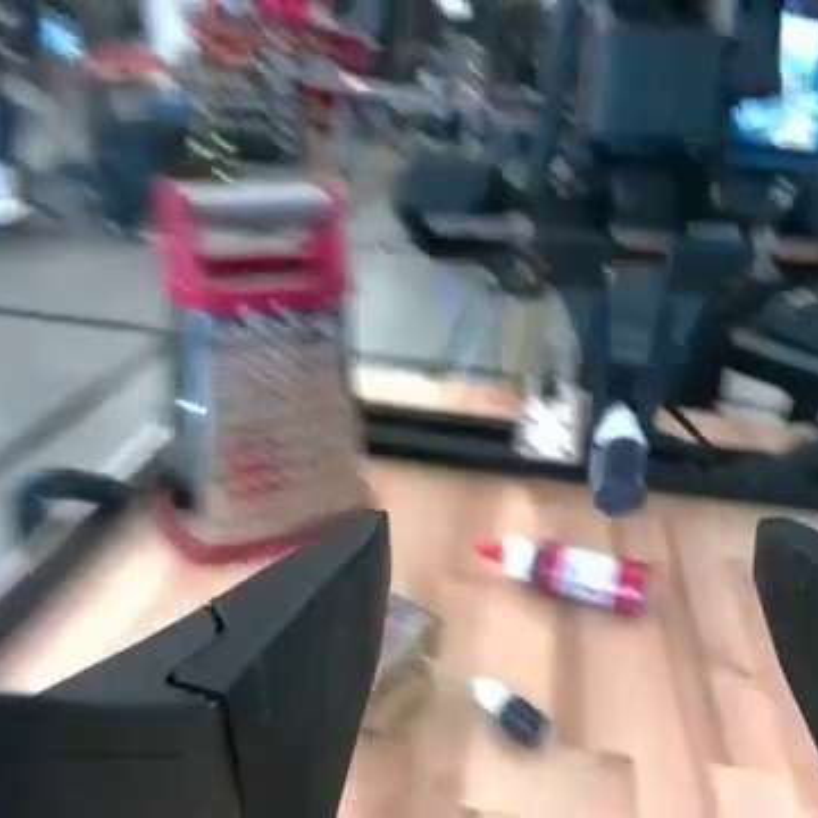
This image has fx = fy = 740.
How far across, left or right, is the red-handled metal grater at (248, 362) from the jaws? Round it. left: 18cm
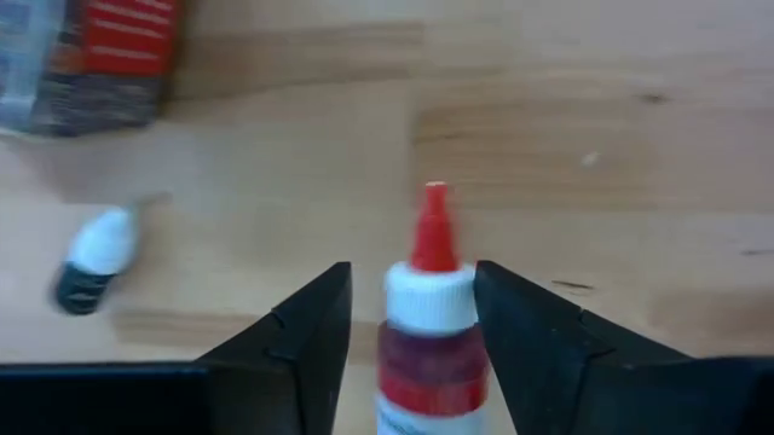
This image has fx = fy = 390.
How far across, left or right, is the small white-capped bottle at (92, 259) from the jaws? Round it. left: 11cm
